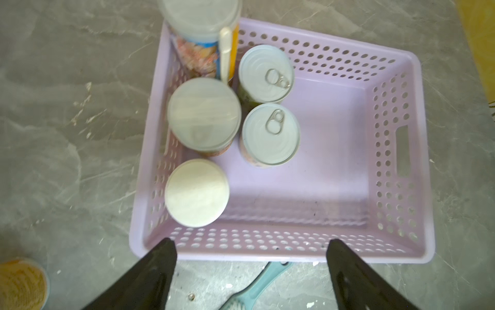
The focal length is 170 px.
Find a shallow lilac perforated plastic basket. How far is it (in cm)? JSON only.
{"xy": [349, 191], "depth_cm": 28.7}
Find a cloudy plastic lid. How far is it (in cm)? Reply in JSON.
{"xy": [203, 110], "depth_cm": 18.1}
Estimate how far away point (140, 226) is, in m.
0.163
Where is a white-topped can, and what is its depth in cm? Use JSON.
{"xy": [270, 136], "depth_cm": 21.6}
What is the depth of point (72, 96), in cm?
24.5
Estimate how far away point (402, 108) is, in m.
0.248
